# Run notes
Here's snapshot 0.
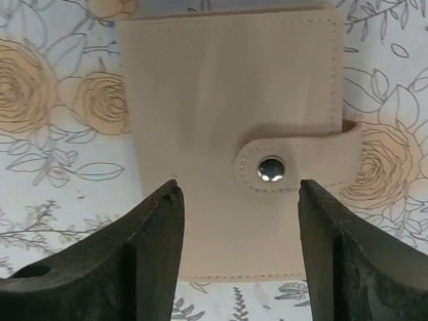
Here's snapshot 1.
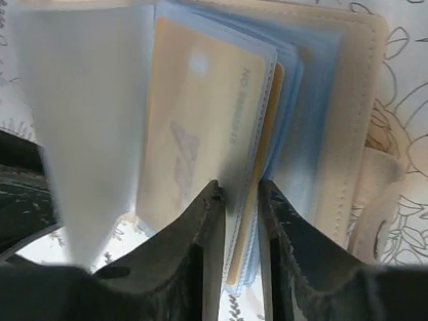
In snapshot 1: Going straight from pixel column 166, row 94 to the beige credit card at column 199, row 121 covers 0.8 inches.
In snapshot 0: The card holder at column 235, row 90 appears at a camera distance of 5.9 inches.
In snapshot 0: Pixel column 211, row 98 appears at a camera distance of 5.9 inches.
